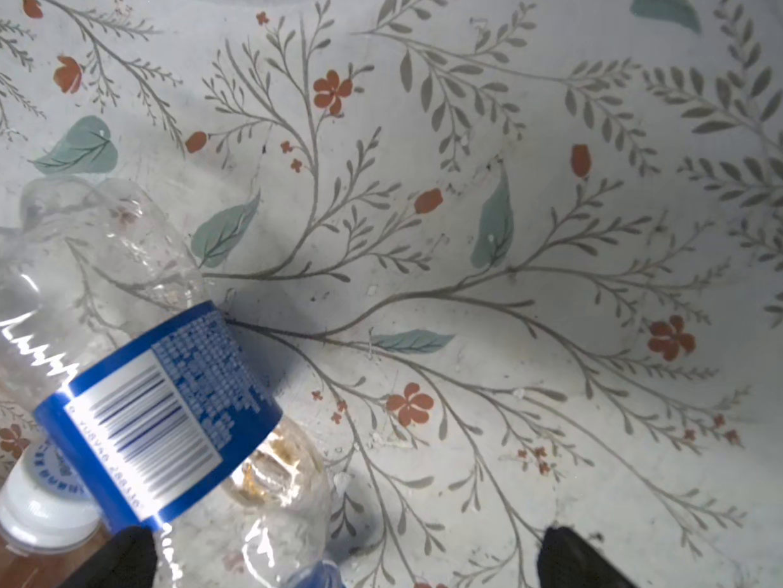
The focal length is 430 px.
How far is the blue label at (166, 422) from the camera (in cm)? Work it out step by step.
True span ≈ 4.0 cm
Endpoints: (117, 350), (212, 488)
Apparent span = √((212 − 117)² + (488 − 350)²) = 168 px
Depth = focal length × true span / apparent span = 430 × 4.0 / 168 = 10.2 cm
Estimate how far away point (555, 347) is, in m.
0.15
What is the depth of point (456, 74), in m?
0.14
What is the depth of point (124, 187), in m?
0.15
